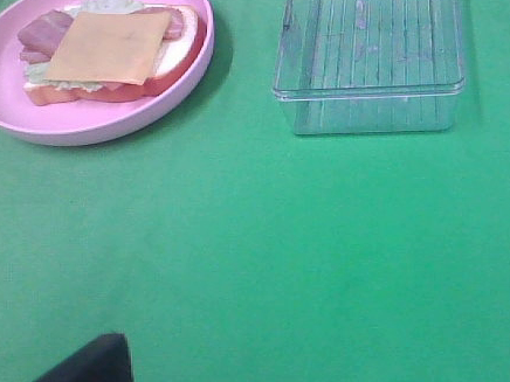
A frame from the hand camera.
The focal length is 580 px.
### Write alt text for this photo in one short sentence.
A sandwich-like food item on a pink plate sits near a clear container on a green surface.

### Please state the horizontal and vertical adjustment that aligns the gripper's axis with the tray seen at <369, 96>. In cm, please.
right 3.2, up 0.5

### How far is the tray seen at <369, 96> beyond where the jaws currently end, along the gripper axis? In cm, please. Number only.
30.3

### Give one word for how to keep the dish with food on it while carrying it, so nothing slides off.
Level

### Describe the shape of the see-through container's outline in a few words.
Roughly rectangular

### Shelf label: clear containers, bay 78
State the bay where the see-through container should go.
Bay 78

